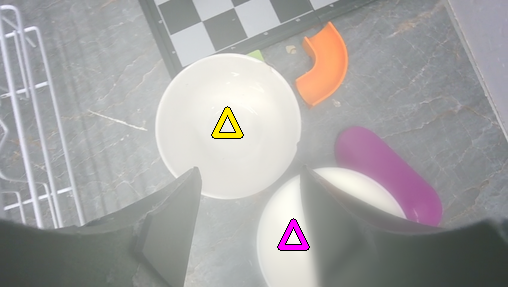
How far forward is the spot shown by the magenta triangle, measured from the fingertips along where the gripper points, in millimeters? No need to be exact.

9 millimeters

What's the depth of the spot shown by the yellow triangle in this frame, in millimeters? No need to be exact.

260 millimeters

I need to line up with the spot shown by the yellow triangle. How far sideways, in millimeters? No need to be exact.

23 millimeters left

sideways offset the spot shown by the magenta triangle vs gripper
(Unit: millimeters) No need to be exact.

41 millimeters right

